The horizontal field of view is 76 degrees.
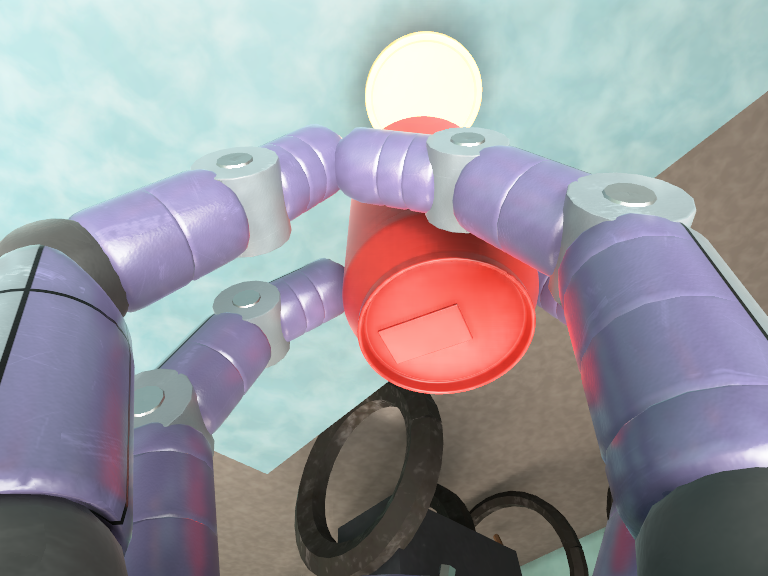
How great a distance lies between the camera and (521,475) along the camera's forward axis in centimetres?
242.0

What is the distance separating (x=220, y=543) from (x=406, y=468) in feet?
5.80

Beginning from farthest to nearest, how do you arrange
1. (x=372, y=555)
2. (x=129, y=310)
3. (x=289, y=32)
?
(x=372, y=555) → (x=289, y=32) → (x=129, y=310)

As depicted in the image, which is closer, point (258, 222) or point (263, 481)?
point (258, 222)

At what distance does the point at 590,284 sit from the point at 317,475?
6.453ft

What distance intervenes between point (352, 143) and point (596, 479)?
2.76m

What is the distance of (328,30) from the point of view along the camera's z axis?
1.503 feet

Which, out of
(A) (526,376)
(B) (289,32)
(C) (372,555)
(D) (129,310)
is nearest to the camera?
(D) (129,310)

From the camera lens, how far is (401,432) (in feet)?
7.15

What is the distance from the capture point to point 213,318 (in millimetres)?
136

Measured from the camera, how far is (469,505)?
8.417ft

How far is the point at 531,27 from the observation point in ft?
1.52

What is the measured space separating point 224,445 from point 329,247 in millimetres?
430

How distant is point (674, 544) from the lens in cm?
4.3

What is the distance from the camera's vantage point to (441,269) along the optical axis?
0.424ft

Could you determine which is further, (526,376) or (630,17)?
(526,376)

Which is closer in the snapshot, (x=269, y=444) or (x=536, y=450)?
(x=269, y=444)

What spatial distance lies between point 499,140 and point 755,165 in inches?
70.12

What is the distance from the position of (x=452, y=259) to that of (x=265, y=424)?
2.412ft

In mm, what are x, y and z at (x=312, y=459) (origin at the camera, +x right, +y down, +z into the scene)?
(-279, 668, 1926)

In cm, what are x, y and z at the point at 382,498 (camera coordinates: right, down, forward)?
(-0.8, 106.1, 249.2)

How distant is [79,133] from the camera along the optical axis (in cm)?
50.5

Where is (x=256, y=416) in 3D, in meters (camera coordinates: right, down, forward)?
(-0.201, 0.203, 0.780)
